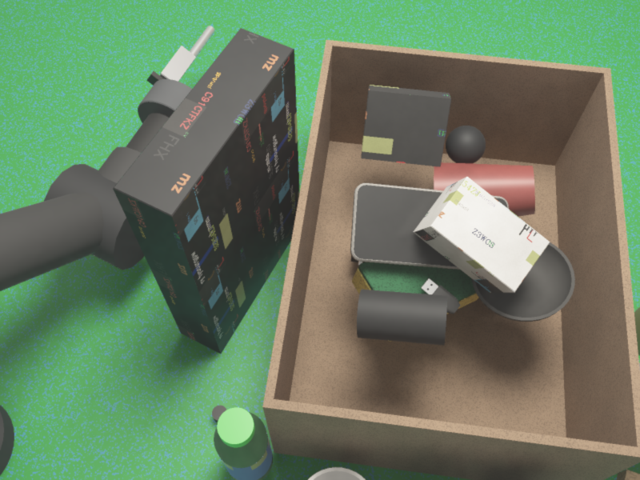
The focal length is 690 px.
Q: Depth to the box located at column 482, row 237, please. (Unit: m)
A: Maybe 0.596 metres.
Q: How far are the box located at column 482, row 237 and the bottle located at column 243, row 445 from each other? (Unit: m)
A: Close to 0.268 metres.
Q: Distance from the cylinder located at column 402, row 317 to the ball located at column 466, row 145? (Unit: m)
A: approx 0.231 metres
